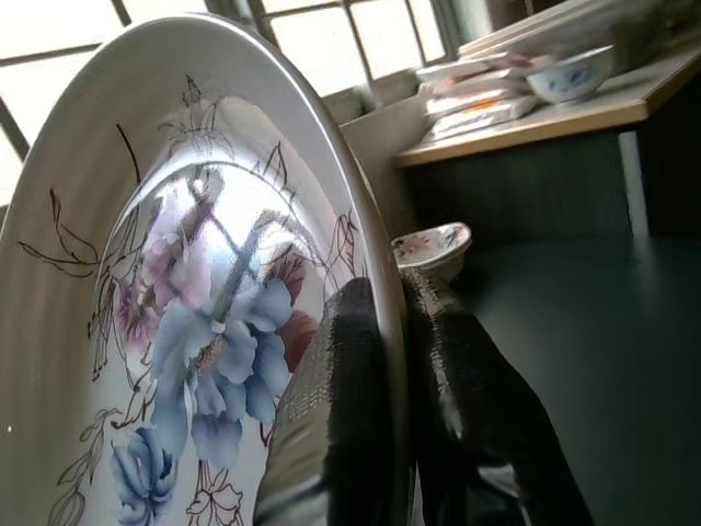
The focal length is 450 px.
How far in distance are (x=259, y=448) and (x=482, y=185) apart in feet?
2.244

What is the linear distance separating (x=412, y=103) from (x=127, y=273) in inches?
30.58

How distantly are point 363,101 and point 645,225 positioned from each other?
0.556 m

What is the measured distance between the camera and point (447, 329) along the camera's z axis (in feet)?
0.219

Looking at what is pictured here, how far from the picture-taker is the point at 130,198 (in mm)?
173

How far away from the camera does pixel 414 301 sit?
75mm

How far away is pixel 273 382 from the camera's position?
120 mm

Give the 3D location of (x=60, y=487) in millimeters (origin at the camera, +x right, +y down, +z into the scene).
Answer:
(-113, 89, 173)

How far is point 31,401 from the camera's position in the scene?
18.3cm

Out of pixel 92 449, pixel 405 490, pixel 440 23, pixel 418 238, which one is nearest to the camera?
pixel 405 490

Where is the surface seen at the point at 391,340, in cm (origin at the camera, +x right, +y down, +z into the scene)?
(0.7, 1.3, 7.0)

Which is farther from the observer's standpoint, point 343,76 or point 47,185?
point 343,76

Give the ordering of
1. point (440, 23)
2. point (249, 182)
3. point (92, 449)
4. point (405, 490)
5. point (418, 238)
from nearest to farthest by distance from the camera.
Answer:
point (405, 490) < point (249, 182) < point (92, 449) < point (418, 238) < point (440, 23)

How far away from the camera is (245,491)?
0.123 metres

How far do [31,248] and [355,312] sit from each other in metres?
0.172

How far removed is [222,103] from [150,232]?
6.3 cm

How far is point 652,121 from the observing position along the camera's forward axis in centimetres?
54.1

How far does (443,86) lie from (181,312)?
0.789 meters

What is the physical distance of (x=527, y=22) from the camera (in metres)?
0.809

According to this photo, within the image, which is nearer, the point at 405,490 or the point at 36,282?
the point at 405,490

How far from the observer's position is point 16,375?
18.3cm

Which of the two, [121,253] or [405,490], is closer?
[405,490]

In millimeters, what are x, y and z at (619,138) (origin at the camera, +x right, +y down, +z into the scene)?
(330, -146, 541)
